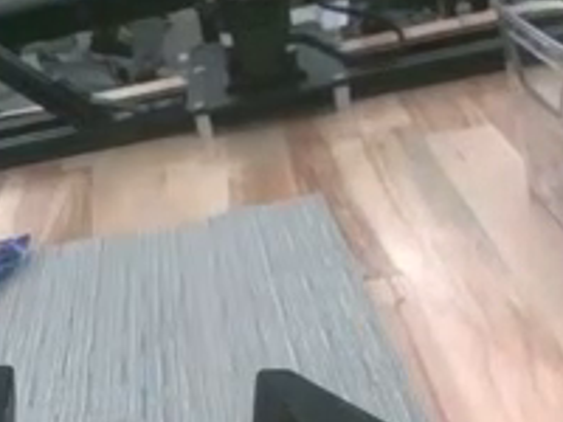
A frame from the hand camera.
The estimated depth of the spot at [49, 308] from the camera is 19.7 inches.
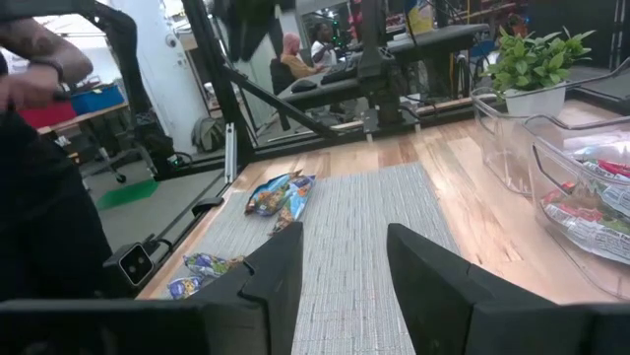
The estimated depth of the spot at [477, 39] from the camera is 42.3 inches.
